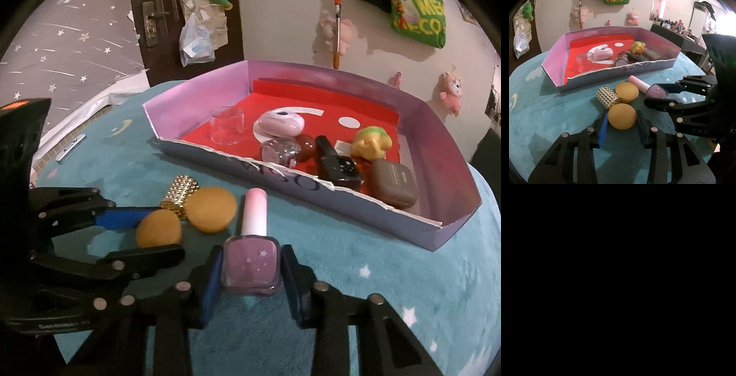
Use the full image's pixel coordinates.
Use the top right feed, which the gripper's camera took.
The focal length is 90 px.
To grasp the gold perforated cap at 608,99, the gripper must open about 0.033 metres.
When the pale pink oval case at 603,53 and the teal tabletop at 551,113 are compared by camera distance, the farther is the pale pink oval case.
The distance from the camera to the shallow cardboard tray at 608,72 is 0.140 metres.
